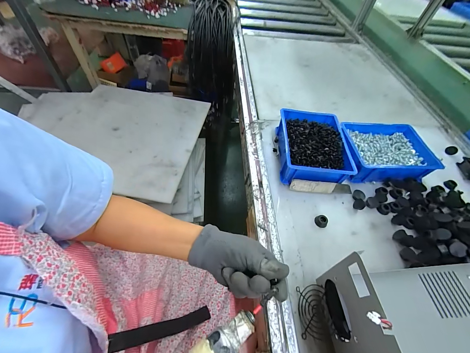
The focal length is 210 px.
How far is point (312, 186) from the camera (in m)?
0.440
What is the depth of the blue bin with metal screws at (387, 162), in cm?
50.1
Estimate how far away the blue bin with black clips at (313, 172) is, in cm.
48.8
